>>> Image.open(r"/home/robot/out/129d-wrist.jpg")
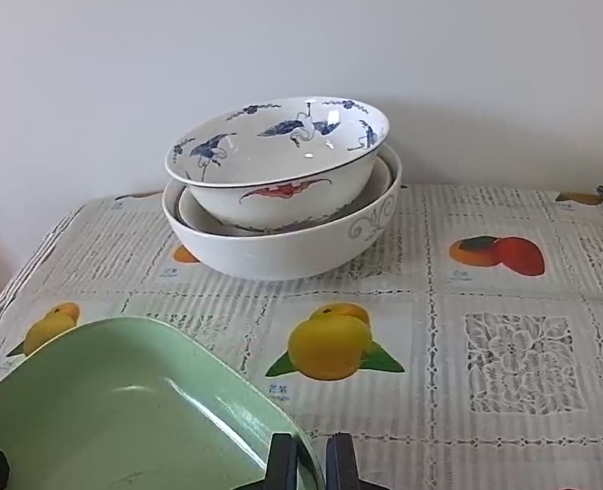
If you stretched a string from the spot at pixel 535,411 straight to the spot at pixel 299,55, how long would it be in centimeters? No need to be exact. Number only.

38

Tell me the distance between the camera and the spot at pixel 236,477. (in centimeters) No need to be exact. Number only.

14

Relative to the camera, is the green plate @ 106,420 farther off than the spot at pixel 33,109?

Nope

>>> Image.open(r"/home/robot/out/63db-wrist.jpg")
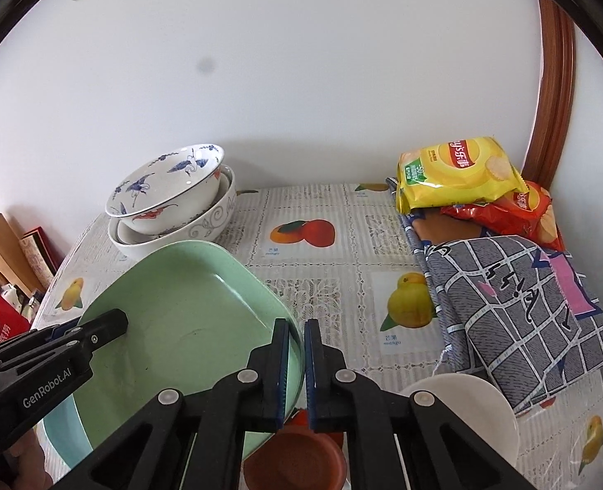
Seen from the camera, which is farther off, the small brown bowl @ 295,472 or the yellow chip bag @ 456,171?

yellow chip bag

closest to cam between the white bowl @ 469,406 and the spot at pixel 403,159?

white bowl @ 469,406

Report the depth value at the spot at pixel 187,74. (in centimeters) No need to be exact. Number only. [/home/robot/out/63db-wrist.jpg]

30

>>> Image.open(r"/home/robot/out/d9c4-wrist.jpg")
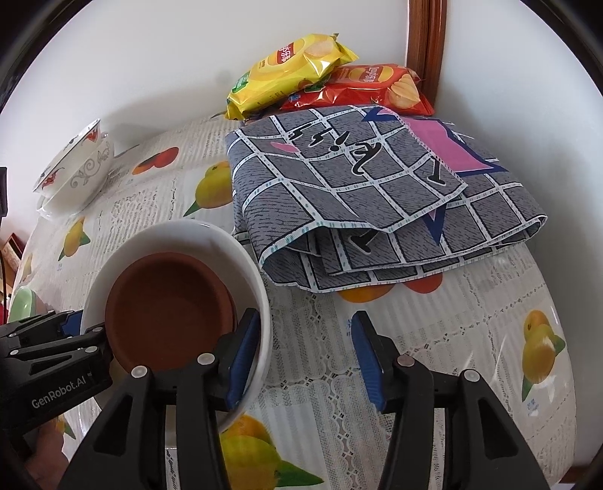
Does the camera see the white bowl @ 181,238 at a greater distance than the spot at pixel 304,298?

Nope

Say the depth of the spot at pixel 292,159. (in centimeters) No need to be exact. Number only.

17

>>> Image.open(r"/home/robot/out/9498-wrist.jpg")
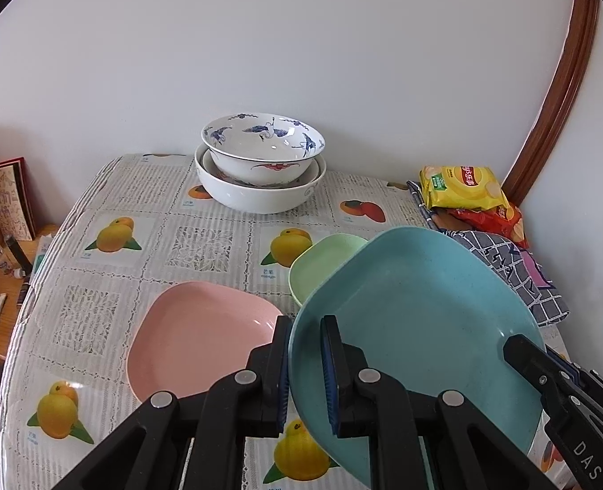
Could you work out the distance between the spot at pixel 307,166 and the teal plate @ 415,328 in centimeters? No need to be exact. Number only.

28

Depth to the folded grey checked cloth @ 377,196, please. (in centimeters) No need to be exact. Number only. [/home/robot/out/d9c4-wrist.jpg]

16

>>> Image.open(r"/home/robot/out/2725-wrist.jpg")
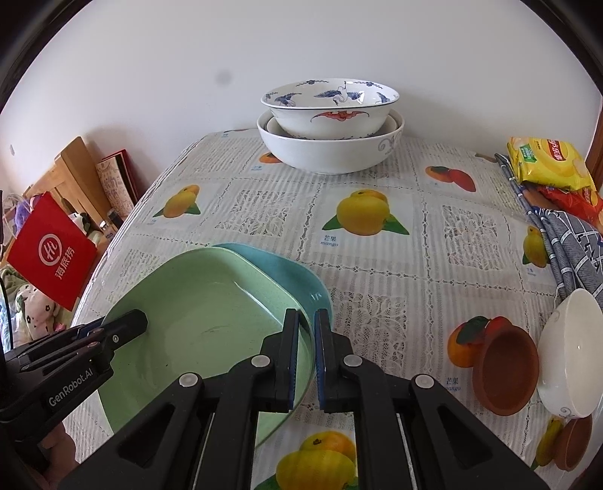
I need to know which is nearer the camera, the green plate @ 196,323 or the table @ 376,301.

green plate

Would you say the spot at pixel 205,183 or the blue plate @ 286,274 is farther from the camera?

spot at pixel 205,183

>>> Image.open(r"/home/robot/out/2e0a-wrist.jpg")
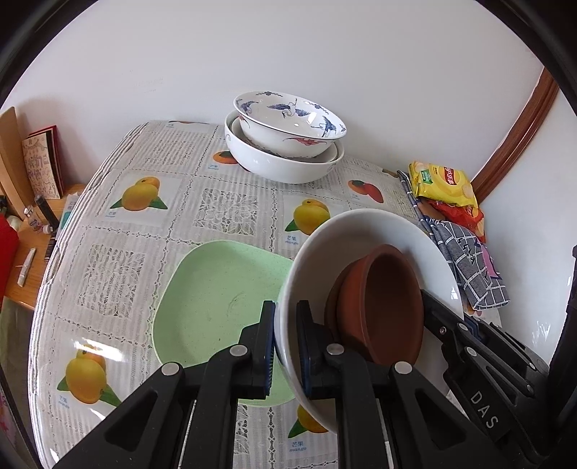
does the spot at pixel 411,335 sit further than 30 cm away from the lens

Nope

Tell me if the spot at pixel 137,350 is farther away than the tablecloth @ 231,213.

Nope

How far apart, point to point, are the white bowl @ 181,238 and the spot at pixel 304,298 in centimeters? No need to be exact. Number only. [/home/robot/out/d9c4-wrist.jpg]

9

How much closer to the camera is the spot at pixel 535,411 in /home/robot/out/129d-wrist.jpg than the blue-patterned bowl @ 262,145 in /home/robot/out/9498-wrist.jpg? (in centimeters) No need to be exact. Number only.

20

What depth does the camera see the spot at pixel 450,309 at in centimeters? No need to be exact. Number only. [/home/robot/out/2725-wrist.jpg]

17

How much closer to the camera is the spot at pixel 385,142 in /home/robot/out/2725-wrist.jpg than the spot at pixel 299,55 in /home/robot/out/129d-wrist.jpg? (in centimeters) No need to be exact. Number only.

22

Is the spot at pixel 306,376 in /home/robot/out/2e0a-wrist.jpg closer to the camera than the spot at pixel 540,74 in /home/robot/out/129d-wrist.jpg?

Yep

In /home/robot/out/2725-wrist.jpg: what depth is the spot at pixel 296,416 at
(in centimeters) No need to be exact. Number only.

14

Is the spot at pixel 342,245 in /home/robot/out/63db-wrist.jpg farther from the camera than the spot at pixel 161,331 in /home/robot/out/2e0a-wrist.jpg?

Yep

